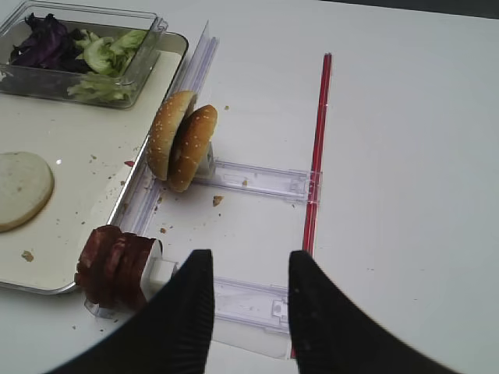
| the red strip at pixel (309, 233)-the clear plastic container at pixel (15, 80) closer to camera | red strip |
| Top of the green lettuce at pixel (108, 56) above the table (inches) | 1.5 |
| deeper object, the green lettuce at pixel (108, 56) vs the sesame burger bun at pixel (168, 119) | green lettuce |
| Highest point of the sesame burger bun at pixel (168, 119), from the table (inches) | 4.0 |
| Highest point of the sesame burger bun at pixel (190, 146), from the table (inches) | 3.3 |
